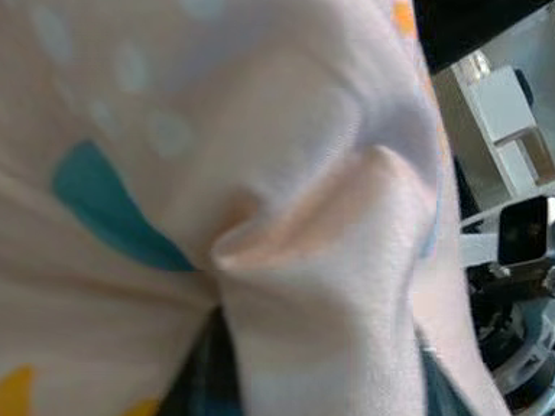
- Camera-to-surface at column 15, row 185 range?
(A) 18 cm (B) 5 cm (C) 10 cm
- C
- how far away is the surface at column 411, row 161 from the camera in this shot
(A) 16 cm (B) 8 cm (C) 73 cm (D) 34 cm
- B
- Give an estimate of the distance between the surface at column 15, row 185 and the surface at column 354, row 88.
(A) 2 cm (B) 6 cm (C) 3 cm
- B
- Tell me the distance from the camera to the surface at column 297, row 215.
(A) 10 cm (B) 21 cm (C) 7 cm (D) 15 cm
- C
- The surface at column 375, row 169 — depth?
(A) 13 cm (B) 7 cm
- B
- With the surface at column 354, row 88 as zero, what's the depth of the surface at column 100, row 408?
(A) 4 cm (B) 2 cm
- B
